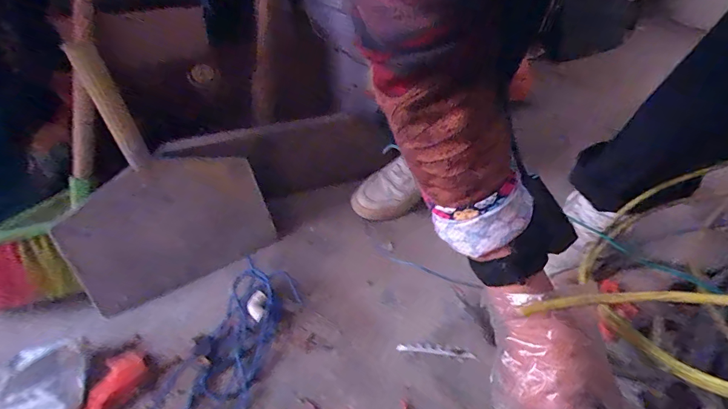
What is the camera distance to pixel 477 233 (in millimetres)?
288

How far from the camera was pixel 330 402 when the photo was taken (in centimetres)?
45.2

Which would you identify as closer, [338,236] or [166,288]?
[166,288]

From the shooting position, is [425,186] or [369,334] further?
[369,334]

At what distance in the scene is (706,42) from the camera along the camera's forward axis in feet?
1.339

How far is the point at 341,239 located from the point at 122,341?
1.048 ft

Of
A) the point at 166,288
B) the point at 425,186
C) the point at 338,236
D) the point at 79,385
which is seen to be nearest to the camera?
the point at 425,186

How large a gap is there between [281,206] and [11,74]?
33.6 centimetres

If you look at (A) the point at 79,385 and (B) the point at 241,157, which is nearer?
(A) the point at 79,385

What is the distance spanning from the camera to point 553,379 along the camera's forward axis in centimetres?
28.3

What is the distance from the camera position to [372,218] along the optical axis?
0.605 m

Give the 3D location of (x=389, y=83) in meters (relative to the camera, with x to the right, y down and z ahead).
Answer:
(0.016, -0.079, 0.247)

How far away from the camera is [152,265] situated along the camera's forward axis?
0.518 m

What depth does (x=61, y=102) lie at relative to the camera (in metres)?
0.501

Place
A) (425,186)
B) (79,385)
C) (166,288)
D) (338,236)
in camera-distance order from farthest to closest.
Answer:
(338,236)
(166,288)
(79,385)
(425,186)

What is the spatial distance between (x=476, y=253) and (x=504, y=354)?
95 millimetres

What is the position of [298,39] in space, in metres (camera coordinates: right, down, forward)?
(-0.095, -0.242, 0.557)

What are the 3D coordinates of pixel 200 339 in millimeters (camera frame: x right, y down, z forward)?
(-209, 173, 488)

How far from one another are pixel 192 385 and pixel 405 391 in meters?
0.254

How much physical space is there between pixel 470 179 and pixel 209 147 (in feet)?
1.274

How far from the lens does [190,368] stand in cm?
46.4

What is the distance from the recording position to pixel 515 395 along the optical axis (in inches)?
11.97

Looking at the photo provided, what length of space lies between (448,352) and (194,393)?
31.3 centimetres
